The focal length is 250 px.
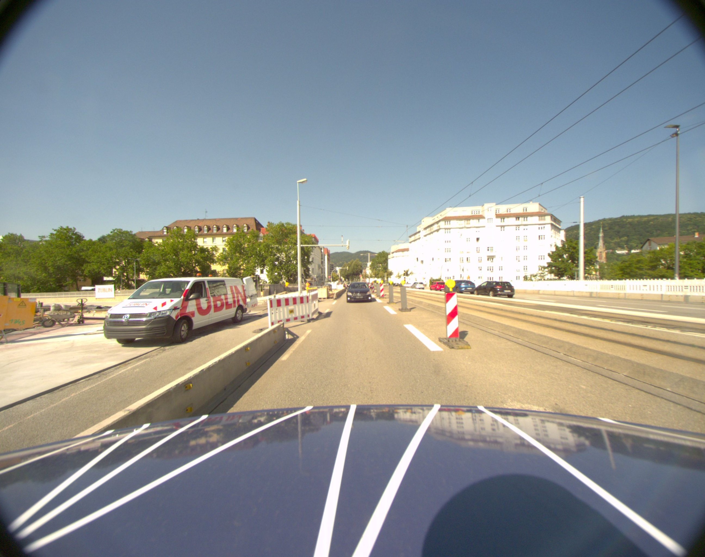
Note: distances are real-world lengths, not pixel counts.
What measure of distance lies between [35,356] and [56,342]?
7.18ft

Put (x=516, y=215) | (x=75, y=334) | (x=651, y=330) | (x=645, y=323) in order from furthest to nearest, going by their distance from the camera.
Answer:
(x=516, y=215) > (x=75, y=334) > (x=645, y=323) > (x=651, y=330)

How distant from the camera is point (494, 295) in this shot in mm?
20291

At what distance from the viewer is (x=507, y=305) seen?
13448 millimetres

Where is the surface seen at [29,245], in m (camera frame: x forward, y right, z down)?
(66.44, -87.11, -9.59)

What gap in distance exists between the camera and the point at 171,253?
5762 centimetres

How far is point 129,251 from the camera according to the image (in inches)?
2391

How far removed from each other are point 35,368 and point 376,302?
1526cm

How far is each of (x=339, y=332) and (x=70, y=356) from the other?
728 centimetres

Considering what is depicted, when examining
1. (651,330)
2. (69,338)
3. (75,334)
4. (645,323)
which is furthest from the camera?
(75,334)

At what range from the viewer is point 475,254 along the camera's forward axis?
71743mm

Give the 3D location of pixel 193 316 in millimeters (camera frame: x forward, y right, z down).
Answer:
(7807, -5050, 1122)

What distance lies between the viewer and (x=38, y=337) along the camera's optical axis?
9.25 m

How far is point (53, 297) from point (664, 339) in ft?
197

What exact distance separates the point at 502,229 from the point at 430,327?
258 feet

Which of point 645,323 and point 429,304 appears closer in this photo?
point 645,323

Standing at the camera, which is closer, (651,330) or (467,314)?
(651,330)

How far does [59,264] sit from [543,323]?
9295 cm

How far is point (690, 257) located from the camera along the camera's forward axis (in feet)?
146

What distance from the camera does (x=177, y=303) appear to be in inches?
285

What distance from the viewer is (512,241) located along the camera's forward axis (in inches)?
2745

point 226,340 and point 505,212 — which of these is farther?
point 505,212

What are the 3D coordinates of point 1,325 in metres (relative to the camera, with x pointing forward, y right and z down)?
(7.54, -10.74, 1.36)
